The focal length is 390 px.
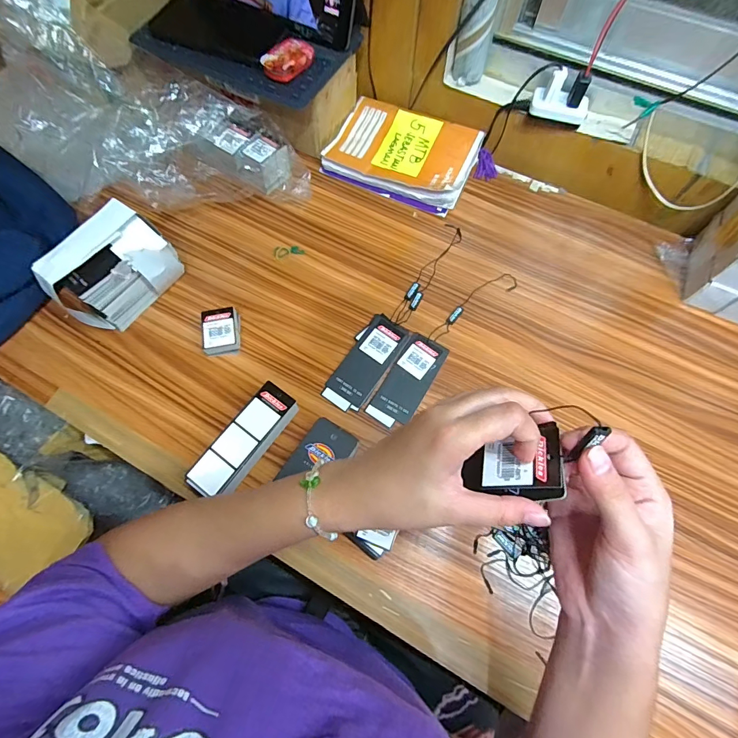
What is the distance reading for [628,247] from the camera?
0.53 m

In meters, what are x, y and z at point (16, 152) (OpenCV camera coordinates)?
(-0.511, -0.314, 0.563)

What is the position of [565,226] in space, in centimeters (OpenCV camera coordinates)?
(27.9, -20.2, 55.2)

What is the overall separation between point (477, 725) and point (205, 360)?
49.5 centimetres

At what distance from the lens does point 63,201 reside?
1.734 ft

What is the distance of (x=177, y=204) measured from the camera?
1.668ft

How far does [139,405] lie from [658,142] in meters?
0.73

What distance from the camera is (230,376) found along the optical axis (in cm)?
46.1

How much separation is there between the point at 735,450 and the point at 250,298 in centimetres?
59.7

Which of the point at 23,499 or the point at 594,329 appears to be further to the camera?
the point at 594,329

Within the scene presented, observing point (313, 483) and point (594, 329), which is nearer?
point (313, 483)

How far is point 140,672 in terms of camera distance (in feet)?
0.67

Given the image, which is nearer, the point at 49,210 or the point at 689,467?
the point at 689,467

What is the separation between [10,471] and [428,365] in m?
0.47

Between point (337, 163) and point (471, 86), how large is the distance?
219mm

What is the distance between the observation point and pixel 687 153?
0.50m

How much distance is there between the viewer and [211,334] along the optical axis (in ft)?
1.47

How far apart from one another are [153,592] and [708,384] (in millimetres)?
600

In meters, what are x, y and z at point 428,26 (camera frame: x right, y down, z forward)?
(0.077, -0.444, 0.503)

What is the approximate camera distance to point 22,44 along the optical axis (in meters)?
0.38

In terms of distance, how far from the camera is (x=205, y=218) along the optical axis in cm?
54.0

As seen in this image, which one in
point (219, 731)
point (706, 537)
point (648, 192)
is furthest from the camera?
point (648, 192)

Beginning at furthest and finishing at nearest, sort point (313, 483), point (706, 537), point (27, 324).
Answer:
point (27, 324), point (706, 537), point (313, 483)
